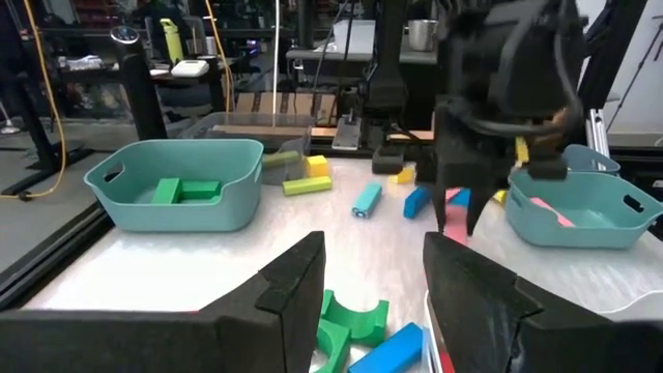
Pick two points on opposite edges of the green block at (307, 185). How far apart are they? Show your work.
True size ≈ 7.2 cm
Opposite edges: (284, 189), (330, 182)
Size in the image = √((330 - 284)² + (189 - 182)²) = 47 px
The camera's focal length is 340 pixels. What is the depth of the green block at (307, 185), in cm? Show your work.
Depth = focal length · true size / size in the image = 340 · 7.2 / 47 = 52.1 cm
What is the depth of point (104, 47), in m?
2.022
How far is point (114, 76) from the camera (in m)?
1.796
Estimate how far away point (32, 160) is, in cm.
267.0
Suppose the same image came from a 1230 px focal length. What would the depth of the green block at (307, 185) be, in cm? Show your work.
Depth = focal length · true size / size in the image = 1230 · 7.2 / 47 = 188.4 cm
